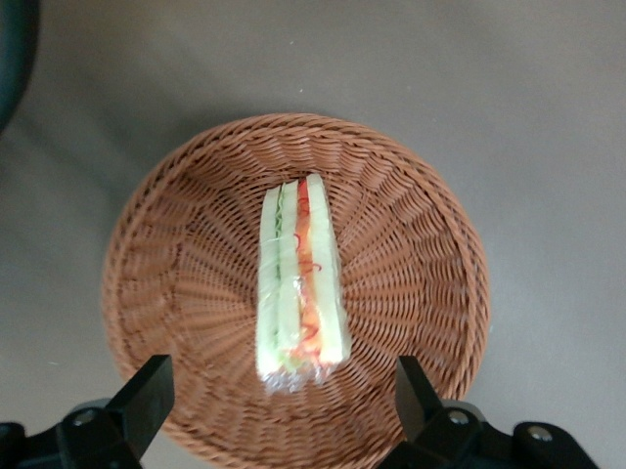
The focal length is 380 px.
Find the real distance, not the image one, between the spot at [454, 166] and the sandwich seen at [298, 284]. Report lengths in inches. 6.9 inches
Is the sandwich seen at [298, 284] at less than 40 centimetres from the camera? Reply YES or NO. YES
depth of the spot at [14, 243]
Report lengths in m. 0.338 metres
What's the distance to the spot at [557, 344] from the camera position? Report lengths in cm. 34.0 centimetres
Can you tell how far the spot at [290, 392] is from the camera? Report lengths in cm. 34.3 centimetres
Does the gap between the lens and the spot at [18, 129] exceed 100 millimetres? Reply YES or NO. YES
